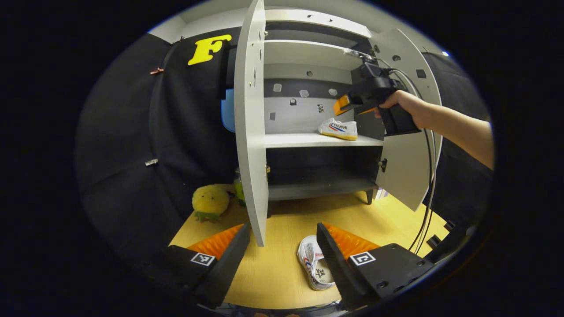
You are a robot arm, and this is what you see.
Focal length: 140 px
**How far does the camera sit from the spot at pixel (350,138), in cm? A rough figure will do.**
46

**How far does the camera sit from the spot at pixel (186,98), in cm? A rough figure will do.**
64

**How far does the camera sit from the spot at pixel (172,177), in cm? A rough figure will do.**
76

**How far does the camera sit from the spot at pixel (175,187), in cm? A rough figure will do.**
76

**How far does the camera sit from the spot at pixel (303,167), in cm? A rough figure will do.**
71

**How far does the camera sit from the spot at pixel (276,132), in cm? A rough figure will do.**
68

